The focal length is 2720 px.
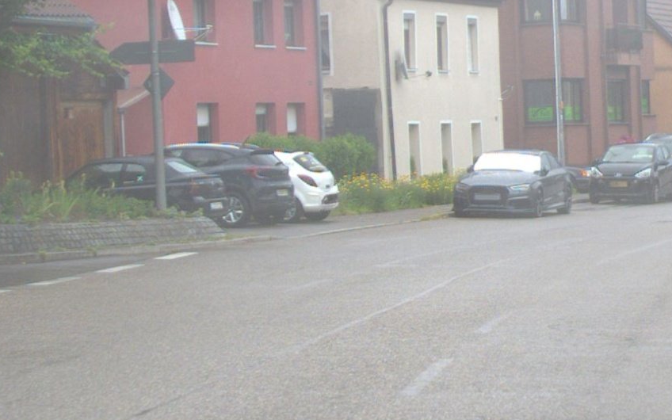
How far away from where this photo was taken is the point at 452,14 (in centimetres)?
7018

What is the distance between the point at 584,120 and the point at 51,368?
53.1m

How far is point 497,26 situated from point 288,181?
23761mm

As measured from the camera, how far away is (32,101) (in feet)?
166

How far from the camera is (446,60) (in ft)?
228

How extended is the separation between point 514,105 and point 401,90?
26.8ft

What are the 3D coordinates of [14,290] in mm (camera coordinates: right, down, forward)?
(-3582, 890, 30557)

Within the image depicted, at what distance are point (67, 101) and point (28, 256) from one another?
1493 centimetres

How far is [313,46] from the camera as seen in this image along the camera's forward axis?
62.1 metres

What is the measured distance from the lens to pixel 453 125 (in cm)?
6999

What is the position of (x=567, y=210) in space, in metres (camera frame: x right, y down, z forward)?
(5.00, 0.01, 58.61)

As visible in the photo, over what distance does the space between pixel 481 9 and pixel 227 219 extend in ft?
100

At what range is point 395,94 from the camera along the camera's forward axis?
2644 inches

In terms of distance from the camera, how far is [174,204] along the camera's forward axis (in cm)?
4207

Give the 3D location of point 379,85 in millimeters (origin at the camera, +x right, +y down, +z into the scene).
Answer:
(1091, -3051, 67068)

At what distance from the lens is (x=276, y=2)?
60235 mm

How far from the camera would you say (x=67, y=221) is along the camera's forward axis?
3895 centimetres
